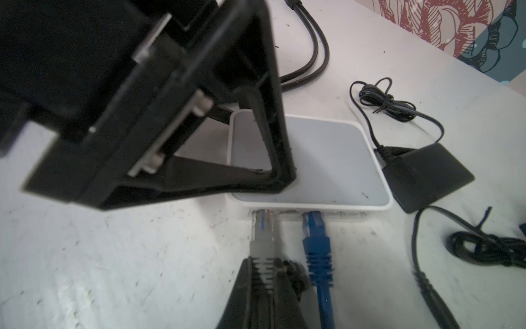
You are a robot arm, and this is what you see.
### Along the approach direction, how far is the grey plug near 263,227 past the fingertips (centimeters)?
Around 1.0 centimeters forward.

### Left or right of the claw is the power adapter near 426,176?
Right, I think.

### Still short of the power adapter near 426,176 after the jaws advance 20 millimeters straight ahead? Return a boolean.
True

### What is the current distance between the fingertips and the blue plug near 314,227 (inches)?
It measures 1.4 inches.

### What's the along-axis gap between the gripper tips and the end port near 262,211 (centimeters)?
Approx. 1.7 centimeters.

